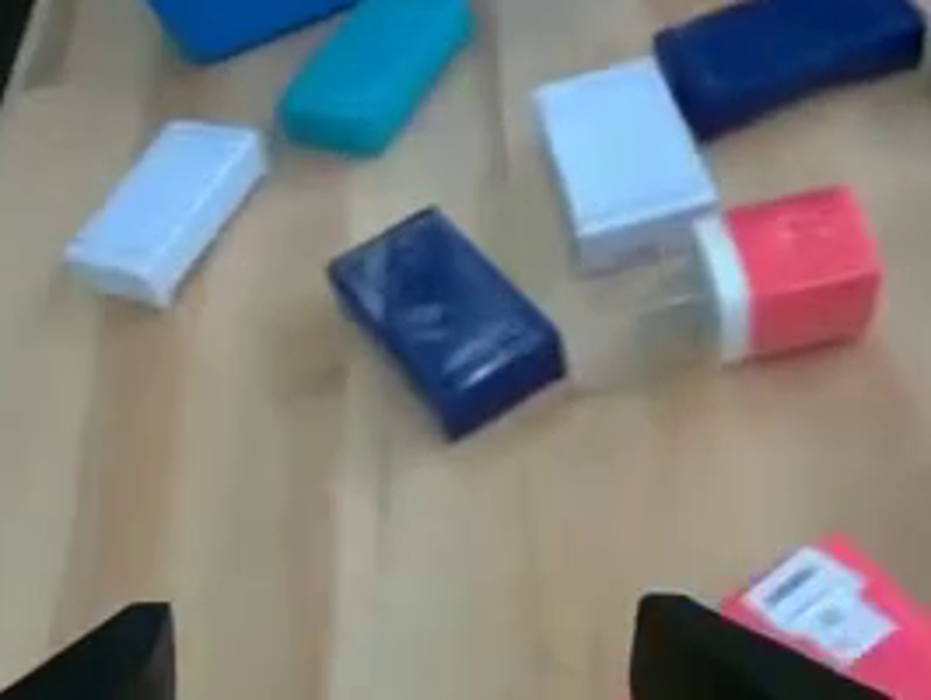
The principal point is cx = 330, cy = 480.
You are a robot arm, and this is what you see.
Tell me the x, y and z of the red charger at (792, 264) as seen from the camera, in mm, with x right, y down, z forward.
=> (100, -45, 244)
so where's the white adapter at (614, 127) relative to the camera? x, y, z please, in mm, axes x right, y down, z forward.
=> (76, -92, 301)
